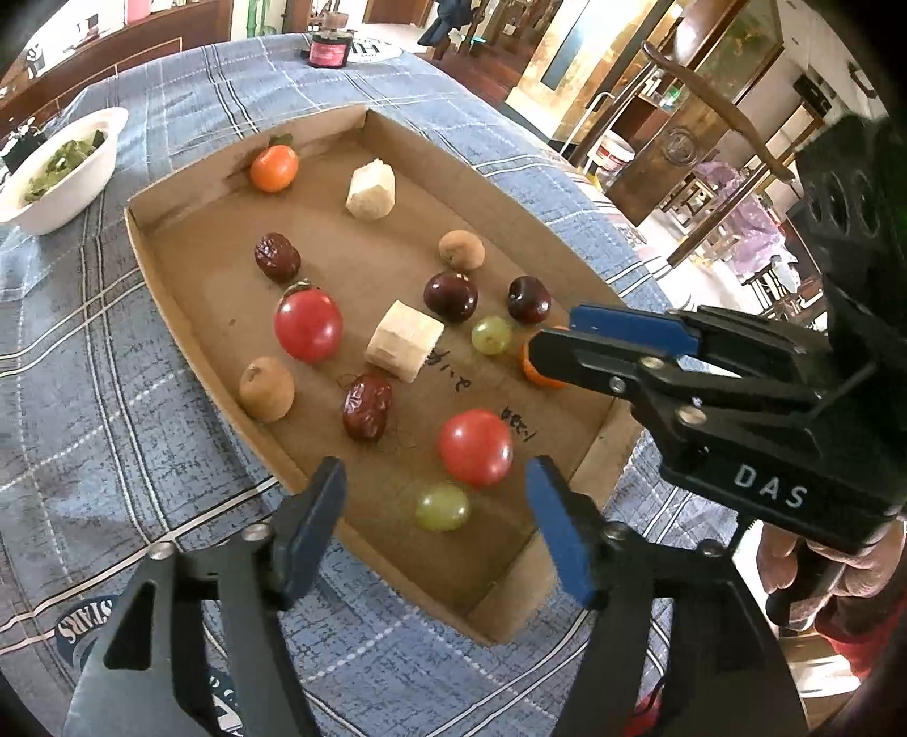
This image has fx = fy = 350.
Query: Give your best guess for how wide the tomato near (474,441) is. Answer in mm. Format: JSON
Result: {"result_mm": 32}
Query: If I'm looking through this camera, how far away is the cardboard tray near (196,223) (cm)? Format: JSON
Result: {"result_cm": 17.7}
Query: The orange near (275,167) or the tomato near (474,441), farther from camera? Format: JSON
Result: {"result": "orange"}
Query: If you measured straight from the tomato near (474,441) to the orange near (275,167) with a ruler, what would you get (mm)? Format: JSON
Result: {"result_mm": 207}
